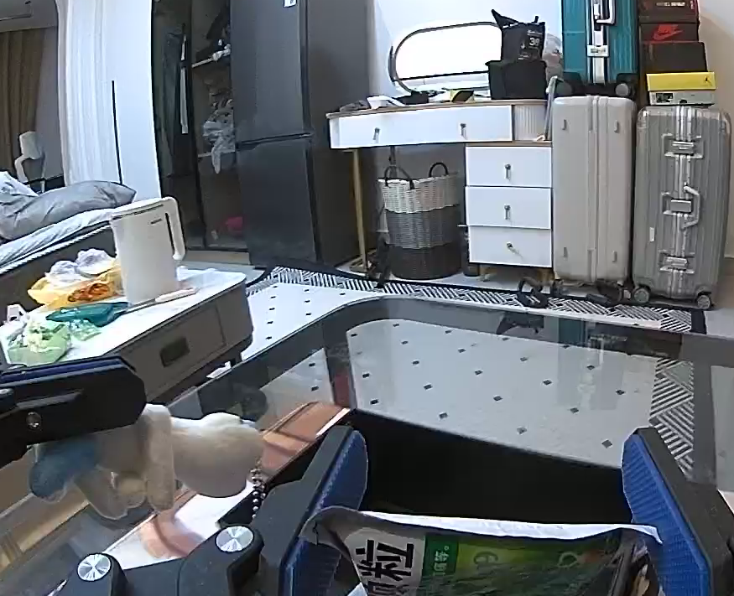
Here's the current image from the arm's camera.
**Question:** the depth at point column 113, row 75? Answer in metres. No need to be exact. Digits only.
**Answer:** 3.07

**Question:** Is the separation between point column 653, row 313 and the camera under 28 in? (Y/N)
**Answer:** N.

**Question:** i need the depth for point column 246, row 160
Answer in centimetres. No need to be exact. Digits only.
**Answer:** 257

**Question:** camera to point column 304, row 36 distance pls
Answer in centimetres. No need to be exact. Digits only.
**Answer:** 216

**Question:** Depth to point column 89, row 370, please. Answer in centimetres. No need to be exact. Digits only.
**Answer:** 15

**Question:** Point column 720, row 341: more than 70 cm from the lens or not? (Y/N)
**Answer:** N.

